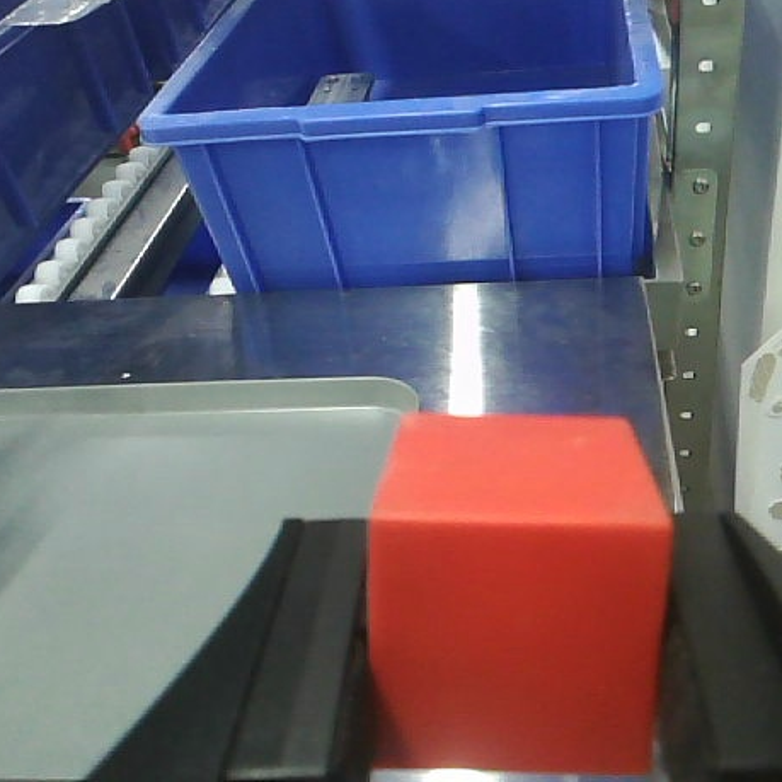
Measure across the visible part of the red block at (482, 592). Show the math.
True size ≈ 3.1 cm
Opposite edges: (368, 589), (668, 597)
Size in pixels = √((668 − 368)² + (597 − 589)²) = 300 px
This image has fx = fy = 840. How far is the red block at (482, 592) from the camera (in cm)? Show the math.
Distance from the camera = focal length × true size / size in pixels = 840 × 3.1 / 300 = 8.7 cm
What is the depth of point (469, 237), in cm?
60.8
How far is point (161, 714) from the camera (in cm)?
7.3
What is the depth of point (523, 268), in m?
0.623
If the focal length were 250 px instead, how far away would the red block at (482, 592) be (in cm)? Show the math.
Distance from the camera = focal length × true size / size in pixels = 250 × 3.1 / 300 = 2.6 cm
